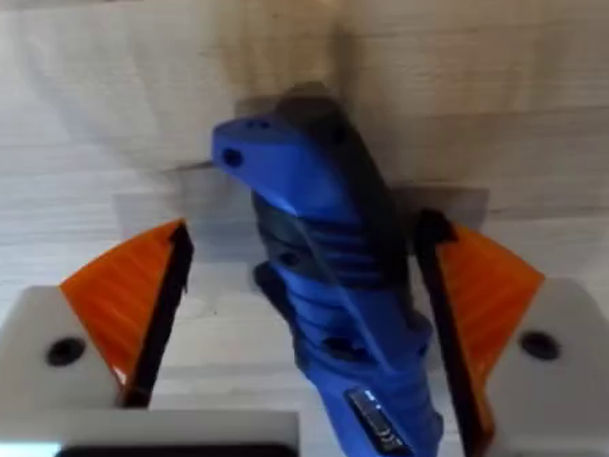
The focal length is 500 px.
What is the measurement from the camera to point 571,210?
0.717 ft

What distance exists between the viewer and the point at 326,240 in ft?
0.63

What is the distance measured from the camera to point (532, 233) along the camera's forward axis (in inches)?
8.78

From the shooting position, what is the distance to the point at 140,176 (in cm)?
20.2

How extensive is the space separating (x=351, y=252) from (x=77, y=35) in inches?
5.04

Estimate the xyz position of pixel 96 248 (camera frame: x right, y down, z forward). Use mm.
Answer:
(-92, 9, 218)

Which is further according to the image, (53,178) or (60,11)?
(53,178)

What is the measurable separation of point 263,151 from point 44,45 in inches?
3.46

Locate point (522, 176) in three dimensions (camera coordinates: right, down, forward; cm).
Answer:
(9.1, -2.2, 21.0)

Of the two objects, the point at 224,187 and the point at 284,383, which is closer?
the point at 224,187

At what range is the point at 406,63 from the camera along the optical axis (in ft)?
0.61

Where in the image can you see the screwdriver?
[332, 282]

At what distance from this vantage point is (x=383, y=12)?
0.18 m

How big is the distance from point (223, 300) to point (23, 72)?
0.410ft

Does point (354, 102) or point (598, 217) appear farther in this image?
point (598, 217)

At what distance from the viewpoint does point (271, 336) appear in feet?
0.81

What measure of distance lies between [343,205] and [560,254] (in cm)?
11.1

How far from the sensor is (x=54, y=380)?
145 mm
